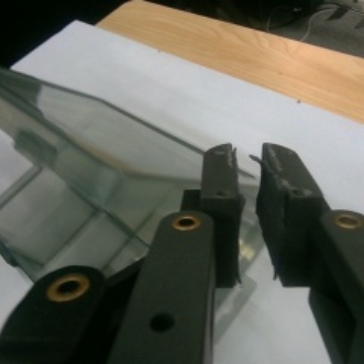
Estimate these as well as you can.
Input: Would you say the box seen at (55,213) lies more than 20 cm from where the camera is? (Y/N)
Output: Y
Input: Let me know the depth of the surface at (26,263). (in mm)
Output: 253 mm
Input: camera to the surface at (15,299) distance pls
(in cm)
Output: 27.9 cm
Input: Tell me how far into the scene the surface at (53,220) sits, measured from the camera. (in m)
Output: 0.274 m
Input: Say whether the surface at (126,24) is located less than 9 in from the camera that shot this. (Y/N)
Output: N
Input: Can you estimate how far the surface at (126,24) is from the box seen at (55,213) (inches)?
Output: 14.4 in
